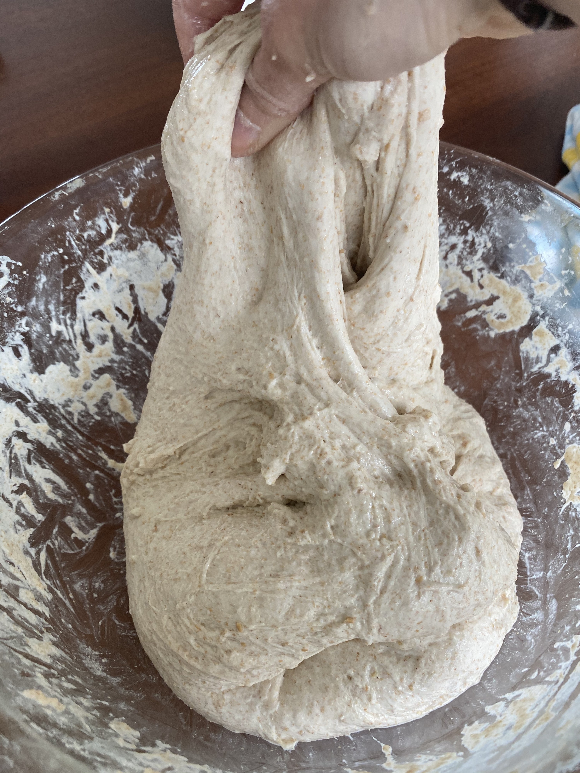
Query: Find the distance between the sticky dough seen at <312, 423> and the camera. Measure in centimetres.
Result: 29.7 cm
